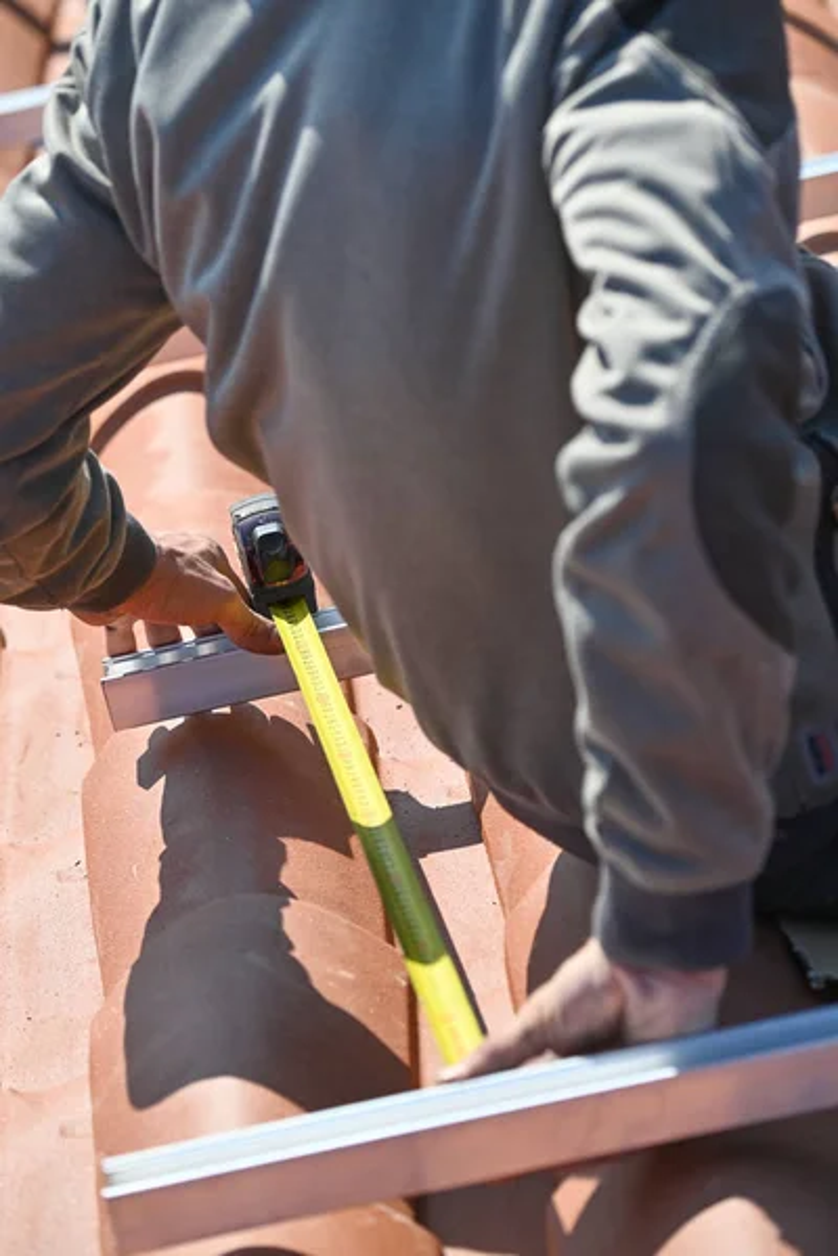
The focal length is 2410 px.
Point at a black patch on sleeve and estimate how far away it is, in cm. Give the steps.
Pixel: (753, 461)
Edges: (748, 302), (769, 637)
Span in the image = √((769 - 748)² + (637 - 302)²) = 336 px
True span ≈ 19.0 cm
Distance = focal length · true span / span in the image = 2410 · 19.0 / 336 = 136.3 cm
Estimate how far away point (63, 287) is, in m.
1.657
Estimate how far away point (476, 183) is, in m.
1.408
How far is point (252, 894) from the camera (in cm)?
189.3
